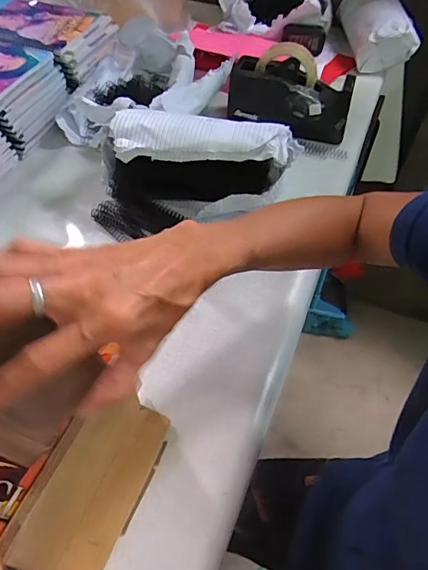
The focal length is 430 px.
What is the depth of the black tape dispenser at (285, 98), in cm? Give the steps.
Edges: (229, 77), (348, 111)
Real span ~ 20.8 cm
Apparent span = sqrt((348 - 229)**2 + (111 - 77)**2) = 124 px
Distance from the camera = focal length * real span / apparent span = 430 * 20.8 / 124 = 72.1 cm
